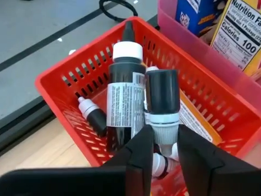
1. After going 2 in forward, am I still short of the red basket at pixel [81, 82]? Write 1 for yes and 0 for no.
1
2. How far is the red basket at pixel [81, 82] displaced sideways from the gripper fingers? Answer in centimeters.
Left: 7.5 cm
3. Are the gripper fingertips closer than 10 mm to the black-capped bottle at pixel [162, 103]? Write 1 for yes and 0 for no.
0
